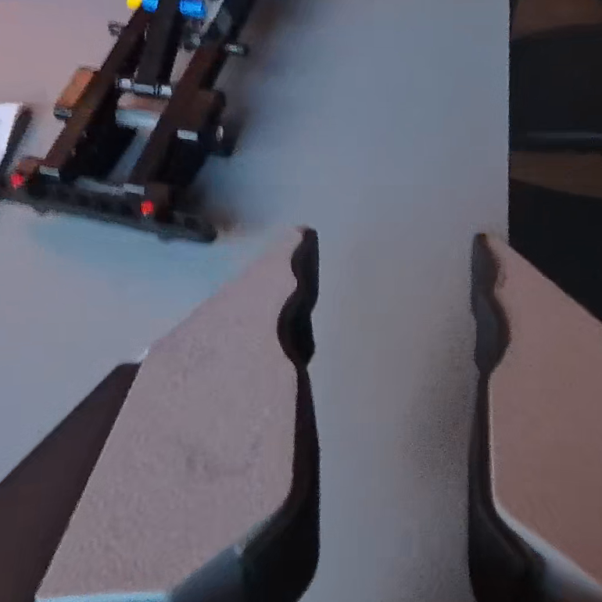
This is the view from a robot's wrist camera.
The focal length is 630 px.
Give me the depth of the grey table at column 378, row 32. Give it in mm.
About 261 millimeters
Is point column 360, row 223 at less than 400 millimeters from the camera?
Yes
Where along the depth axis is point column 572, row 186, counting from the camera (mm)?
About 1078 millimeters
What is the depth separation between point column 398, row 489 and point column 404, row 174, the farther of the two (mm)?
About 53 millimeters
Work out how far point column 299, row 460 is from the camera's viewpoint. Give it in mm.
About 79 millimeters
Looking at this photo, what's the depth of point column 600, row 561 (mm)?
About 62 millimeters
Check whether the distance from the camera to point column 380, row 198 is below 140 millimeters.
No
